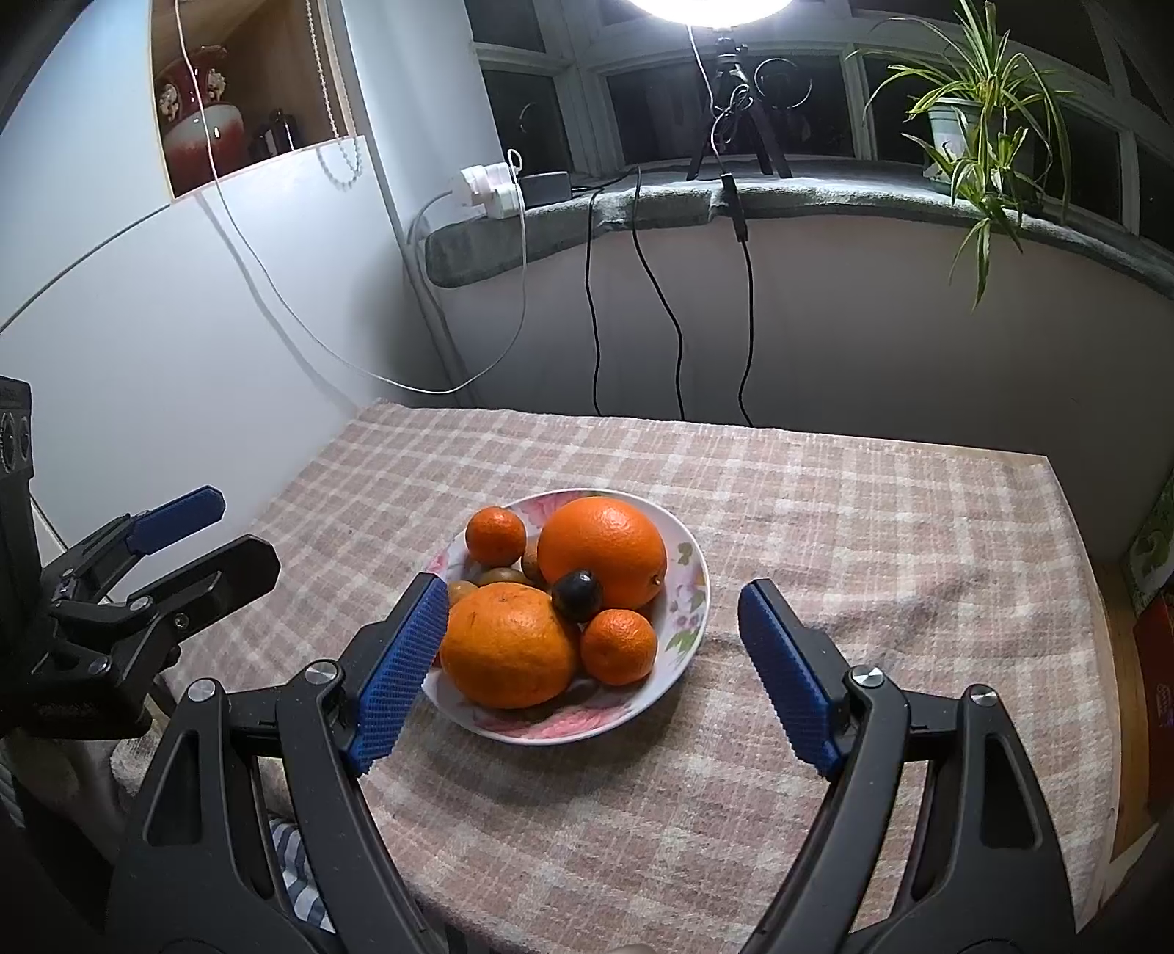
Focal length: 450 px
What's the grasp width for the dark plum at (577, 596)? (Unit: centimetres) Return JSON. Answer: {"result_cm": 2.5}
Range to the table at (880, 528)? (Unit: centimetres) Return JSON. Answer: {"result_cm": 26.4}
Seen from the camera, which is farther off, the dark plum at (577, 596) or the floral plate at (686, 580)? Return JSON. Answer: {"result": "floral plate"}
